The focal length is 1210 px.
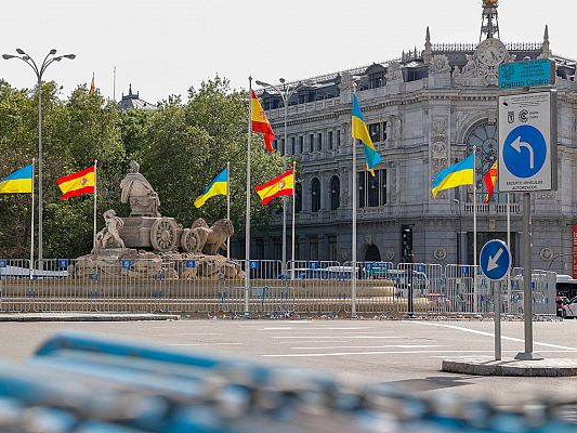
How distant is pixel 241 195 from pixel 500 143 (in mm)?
57632

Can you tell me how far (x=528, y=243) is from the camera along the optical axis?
1856cm

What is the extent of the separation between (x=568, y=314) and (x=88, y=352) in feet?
197

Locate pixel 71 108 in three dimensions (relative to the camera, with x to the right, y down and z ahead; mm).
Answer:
(-12639, -6290, 70017)

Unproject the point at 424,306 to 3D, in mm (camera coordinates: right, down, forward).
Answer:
(4945, 3279, 43893)

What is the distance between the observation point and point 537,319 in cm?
4487

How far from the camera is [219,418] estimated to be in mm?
2532

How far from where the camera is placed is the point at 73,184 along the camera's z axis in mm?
50991

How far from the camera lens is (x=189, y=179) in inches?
2902

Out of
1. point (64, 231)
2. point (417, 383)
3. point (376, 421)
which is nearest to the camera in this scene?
point (376, 421)

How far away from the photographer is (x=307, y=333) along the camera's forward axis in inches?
1137

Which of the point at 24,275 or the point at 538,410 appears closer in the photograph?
the point at 538,410

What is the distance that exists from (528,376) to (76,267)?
27605 millimetres

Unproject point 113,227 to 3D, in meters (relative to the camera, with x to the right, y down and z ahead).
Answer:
(-6.24, 0.40, 42.70)

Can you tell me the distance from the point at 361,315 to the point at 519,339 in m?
13.4

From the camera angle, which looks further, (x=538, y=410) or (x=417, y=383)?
(x=417, y=383)

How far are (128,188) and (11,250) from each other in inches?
879

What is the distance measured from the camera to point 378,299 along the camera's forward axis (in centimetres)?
4337

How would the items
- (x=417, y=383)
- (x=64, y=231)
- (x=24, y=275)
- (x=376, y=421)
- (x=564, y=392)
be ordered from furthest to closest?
(x=64, y=231), (x=24, y=275), (x=417, y=383), (x=564, y=392), (x=376, y=421)

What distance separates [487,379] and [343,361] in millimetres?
3270

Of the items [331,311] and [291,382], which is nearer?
[291,382]

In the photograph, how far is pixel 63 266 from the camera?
43082 millimetres

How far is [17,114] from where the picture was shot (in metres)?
68.7
